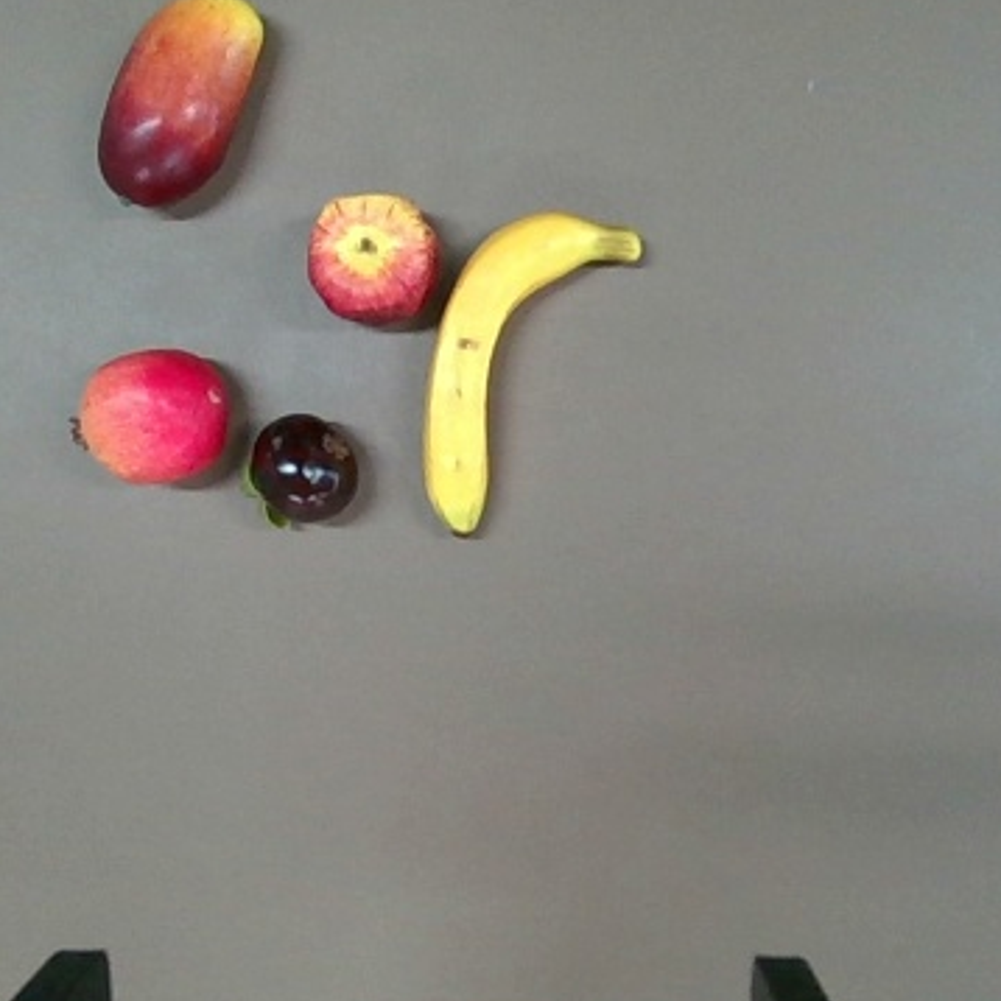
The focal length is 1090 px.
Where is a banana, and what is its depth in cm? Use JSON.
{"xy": [541, 247], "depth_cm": 58.3}
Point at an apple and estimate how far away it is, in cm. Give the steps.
Pixel: (373, 247)
Opposite edges: (308, 260), (440, 260)
Apparent size = 440 - 308 = 132 px
Real size ≈ 6.8 cm
Distance from the camera = focal length * real size / apparent size = 1090 * 6.8 / 132 = 56.2 cm
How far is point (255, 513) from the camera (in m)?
0.644
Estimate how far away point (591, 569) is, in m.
0.638
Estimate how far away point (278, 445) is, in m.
0.590
